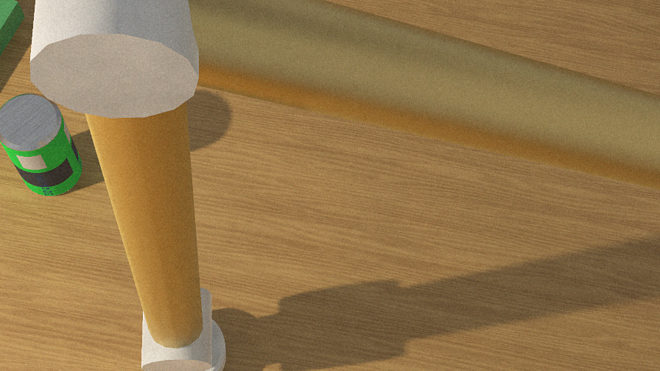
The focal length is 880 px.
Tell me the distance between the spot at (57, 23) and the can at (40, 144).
586 mm
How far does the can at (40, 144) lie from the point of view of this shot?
872 mm
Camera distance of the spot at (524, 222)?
1007 mm
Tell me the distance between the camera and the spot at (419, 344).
940 mm
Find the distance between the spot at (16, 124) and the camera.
877 mm
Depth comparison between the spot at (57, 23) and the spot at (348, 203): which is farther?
the spot at (348, 203)
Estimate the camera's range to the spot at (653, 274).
993 mm
